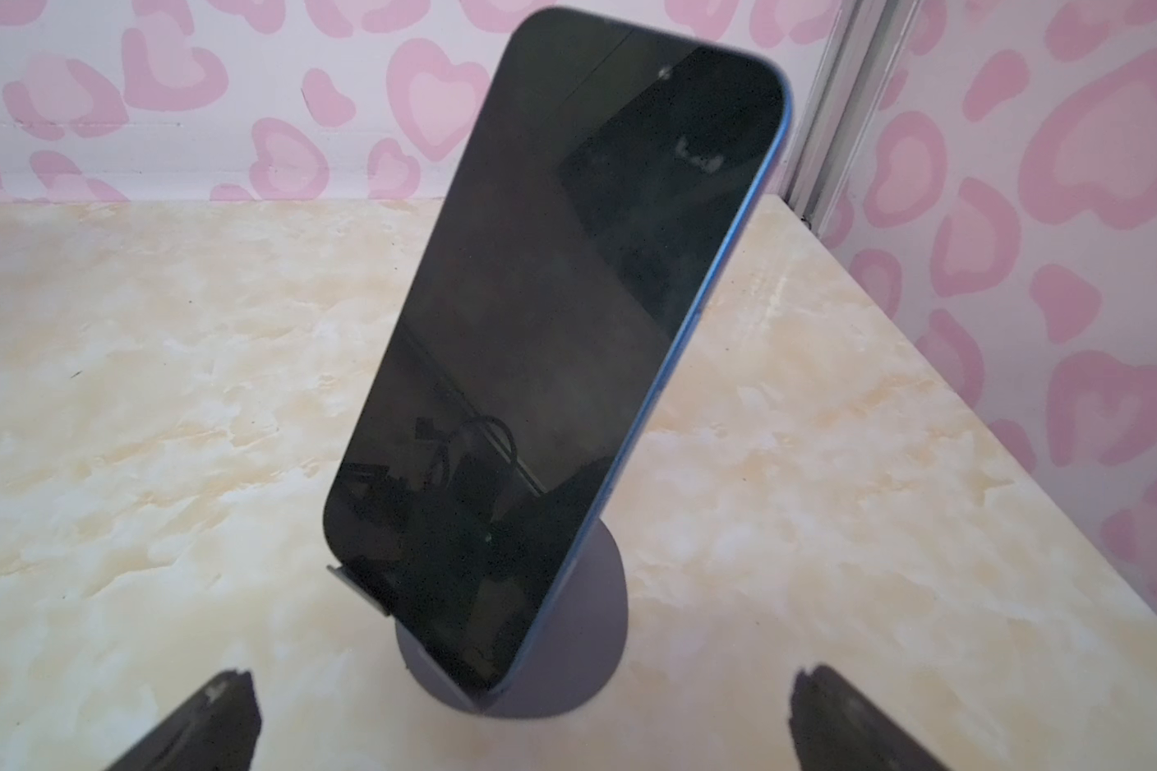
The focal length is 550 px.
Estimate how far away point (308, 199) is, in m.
0.435
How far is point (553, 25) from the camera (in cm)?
13.1
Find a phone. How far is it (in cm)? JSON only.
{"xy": [632, 125], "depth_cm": 12.1}
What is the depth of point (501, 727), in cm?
17.0
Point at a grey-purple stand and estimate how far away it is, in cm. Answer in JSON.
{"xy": [565, 669], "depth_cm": 18.1}
